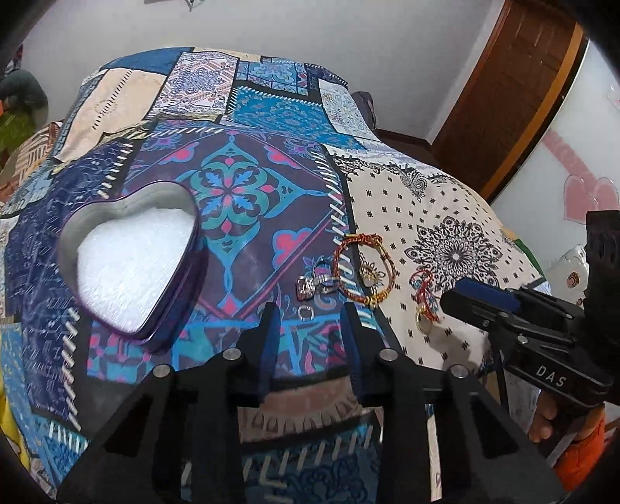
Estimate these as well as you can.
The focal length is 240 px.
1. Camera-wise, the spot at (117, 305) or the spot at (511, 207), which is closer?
the spot at (117, 305)
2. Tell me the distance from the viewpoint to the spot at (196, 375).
~66 mm
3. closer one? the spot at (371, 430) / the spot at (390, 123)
the spot at (371, 430)
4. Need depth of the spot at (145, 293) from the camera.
~91 mm
